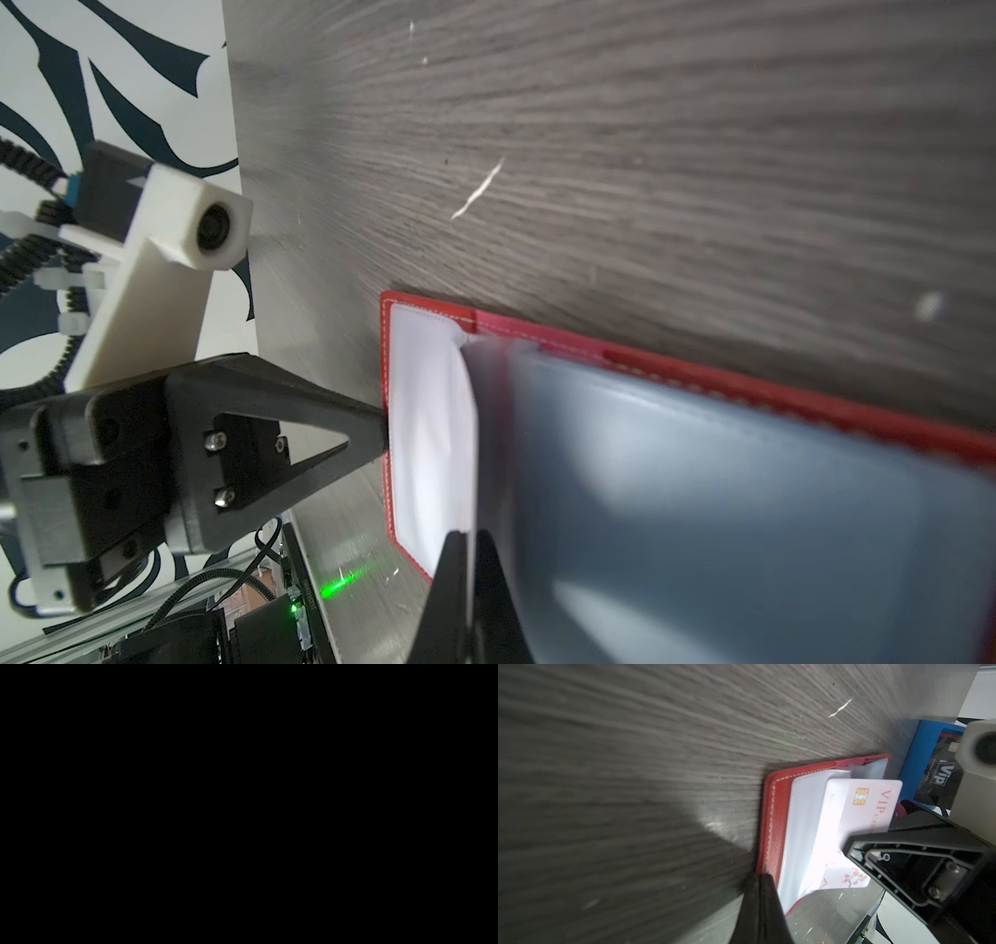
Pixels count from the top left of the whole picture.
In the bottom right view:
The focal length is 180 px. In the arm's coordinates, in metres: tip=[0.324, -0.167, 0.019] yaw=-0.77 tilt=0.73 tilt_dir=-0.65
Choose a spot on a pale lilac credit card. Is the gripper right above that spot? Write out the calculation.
Pale lilac credit card: at (868, 806)
Spot straight below the gripper: (751, 885)
Offset right in the picture ≈ 0.078 m
Offset up in the picture ≈ 0.024 m
Picture right, in the arm's axes = (cos(yaw), sin(yaw)) = (cos(-0.77), sin(-0.77)) = (0.718, -0.696)
Picture up, in the arm's axes = (-sin(yaw), cos(yaw)) = (0.696, 0.718)
Move = offset right · picture right + offset up · picture up = 0.078 · (0.718, -0.696) + 0.024 · (0.696, 0.718) = (0.073, -0.037) m
Goal = tip + move = (0.324, -0.167) + (0.073, -0.037) = (0.397, -0.204) m
Length of the move = √(0.073² + (-0.037)²) = 0.082 m
Lined up (within 0.02 m)? 0.082 ≥ 0.02, so no
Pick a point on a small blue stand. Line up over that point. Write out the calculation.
Small blue stand: at (925, 759)
Spot straight below the gripper: (751, 885)
Offset right in the picture ≈ 0.274 m
Offset up in the picture ≈ 0.018 m
Picture right, in the arm's axes = (cos(yaw), sin(yaw)) = (cos(-0.77), sin(-0.77)) = (0.718, -0.696)
Picture up, in the arm's axes = (-sin(yaw), cos(yaw)) = (0.696, 0.718)
Move = offset right · picture right + offset up · picture up = 0.274 · (0.718, -0.696) + 0.018 · (0.696, 0.718) = (0.209, -0.178) m
Goal = tip + move = (0.324, -0.167) + (0.209, -0.178) = (0.533, -0.345) m
Length of the move = √(0.209² + (-0.178)²) = 0.275 m
Lined up before moving (within 0.02 m)? 0.275 ≥ 0.02, so no
